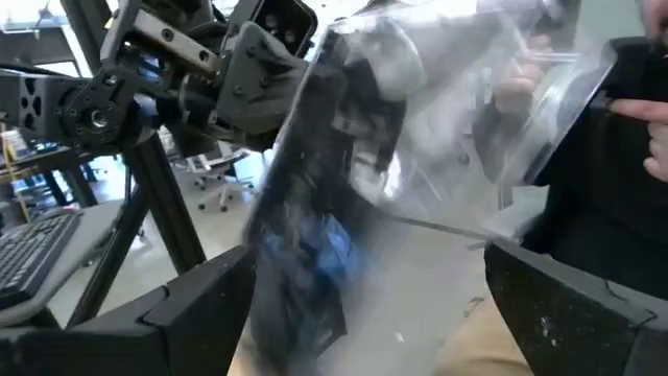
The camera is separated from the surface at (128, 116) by 25.8 cm.
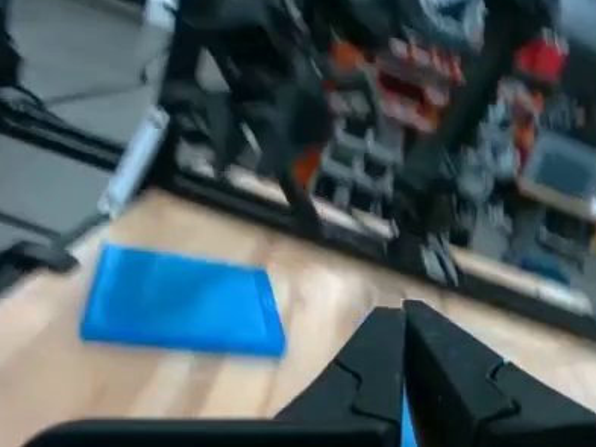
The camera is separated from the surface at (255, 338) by 45.5 cm.
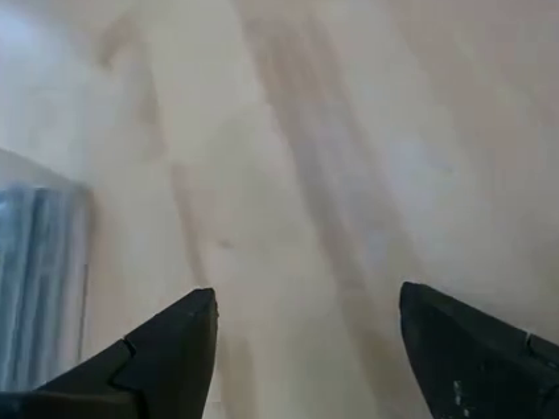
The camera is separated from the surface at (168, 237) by 15.5 cm.
